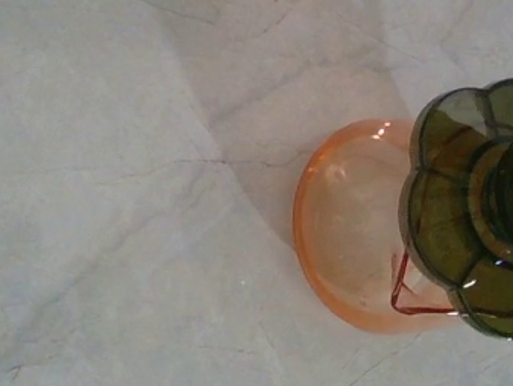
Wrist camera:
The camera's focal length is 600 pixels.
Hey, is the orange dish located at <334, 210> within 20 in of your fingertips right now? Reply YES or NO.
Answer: YES
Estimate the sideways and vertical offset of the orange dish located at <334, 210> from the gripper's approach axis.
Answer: 1.2 in right and 3.8 in down
